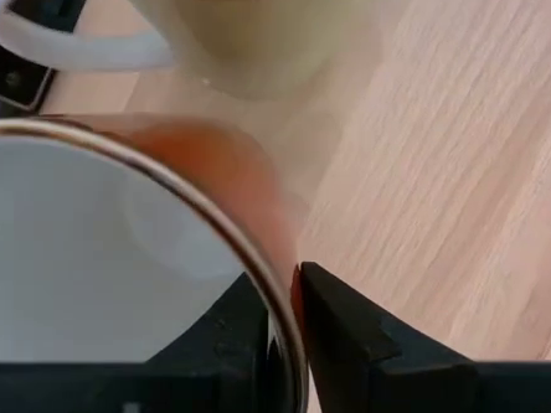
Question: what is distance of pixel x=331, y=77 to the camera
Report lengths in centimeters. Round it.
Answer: 20 cm

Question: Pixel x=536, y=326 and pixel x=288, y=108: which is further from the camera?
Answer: pixel x=536, y=326

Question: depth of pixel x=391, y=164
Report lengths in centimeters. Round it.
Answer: 20 cm

